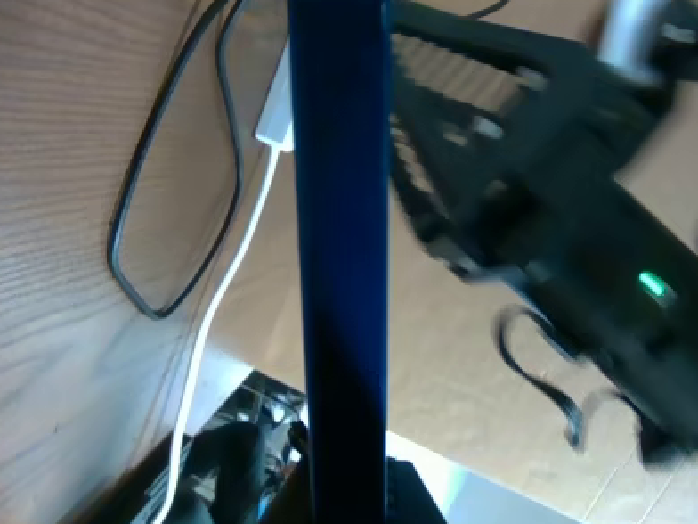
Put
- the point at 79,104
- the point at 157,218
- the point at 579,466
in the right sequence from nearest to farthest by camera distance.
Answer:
the point at 79,104 → the point at 157,218 → the point at 579,466

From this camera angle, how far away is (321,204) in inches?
2.40

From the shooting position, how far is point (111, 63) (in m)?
0.243

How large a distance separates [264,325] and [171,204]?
516 millimetres

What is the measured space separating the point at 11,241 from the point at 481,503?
11.832 feet

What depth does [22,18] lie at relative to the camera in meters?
0.189

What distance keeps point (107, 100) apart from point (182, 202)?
128mm

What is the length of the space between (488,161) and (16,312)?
0.681ft

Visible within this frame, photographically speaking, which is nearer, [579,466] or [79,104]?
[79,104]

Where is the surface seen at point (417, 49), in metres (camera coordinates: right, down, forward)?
(0.023, -0.070, 0.193)

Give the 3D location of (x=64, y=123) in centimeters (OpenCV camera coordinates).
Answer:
(-11.1, -5.4, 23.0)

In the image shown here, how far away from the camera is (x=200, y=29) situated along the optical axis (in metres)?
0.300

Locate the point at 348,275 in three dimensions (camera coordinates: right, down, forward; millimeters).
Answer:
(0, 1, 63)

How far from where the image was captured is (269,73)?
42.6cm

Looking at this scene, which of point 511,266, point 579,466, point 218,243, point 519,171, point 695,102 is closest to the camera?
point 519,171

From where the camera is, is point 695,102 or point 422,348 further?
point 422,348

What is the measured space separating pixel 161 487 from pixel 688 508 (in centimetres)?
81.0

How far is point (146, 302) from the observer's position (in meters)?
0.389

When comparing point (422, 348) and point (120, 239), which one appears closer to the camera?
point (120, 239)

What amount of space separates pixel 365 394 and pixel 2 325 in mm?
233

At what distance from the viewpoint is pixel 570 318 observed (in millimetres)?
209

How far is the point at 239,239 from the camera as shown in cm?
52.3

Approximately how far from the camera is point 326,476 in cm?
6.9
